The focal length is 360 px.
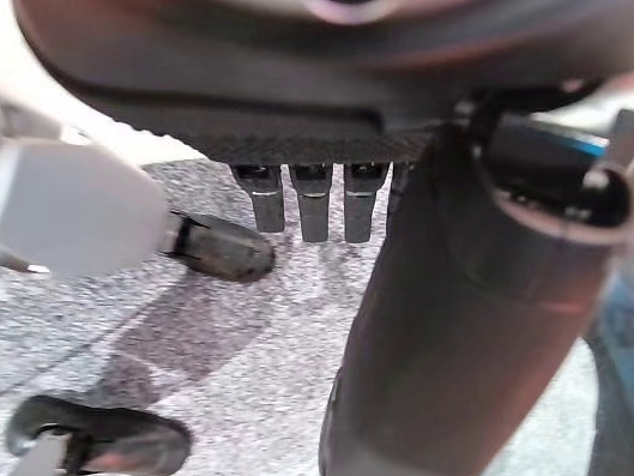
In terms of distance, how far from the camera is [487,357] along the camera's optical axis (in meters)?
0.061

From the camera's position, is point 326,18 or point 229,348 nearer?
point 326,18

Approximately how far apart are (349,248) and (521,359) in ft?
1.423

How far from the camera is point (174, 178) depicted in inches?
17.63

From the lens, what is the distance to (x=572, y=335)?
58 millimetres

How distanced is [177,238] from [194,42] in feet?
1.211

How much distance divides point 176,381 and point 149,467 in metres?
0.099

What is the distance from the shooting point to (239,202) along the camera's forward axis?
457 millimetres

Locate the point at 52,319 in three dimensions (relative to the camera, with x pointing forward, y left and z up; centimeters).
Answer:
(42.0, 30.5, -9.5)

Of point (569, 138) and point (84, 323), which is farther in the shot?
point (84, 323)

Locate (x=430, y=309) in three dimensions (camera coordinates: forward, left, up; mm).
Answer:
(61, -20, -13)

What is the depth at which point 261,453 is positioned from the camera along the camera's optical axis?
0.476m

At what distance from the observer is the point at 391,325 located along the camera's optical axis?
68 mm

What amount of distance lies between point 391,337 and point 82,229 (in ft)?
0.573

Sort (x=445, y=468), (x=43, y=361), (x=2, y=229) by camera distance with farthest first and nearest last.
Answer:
(x=43, y=361) > (x=2, y=229) > (x=445, y=468)

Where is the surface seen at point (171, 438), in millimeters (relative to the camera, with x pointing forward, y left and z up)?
(440, 179, -248)

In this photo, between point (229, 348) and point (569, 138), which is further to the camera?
point (229, 348)

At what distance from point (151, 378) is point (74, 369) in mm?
85

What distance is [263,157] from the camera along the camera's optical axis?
0.083 m

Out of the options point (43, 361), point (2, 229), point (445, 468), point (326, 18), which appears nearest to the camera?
point (326, 18)

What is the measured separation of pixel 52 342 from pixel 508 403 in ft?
1.642

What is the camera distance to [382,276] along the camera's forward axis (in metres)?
0.070

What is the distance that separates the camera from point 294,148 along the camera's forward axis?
7.5 cm
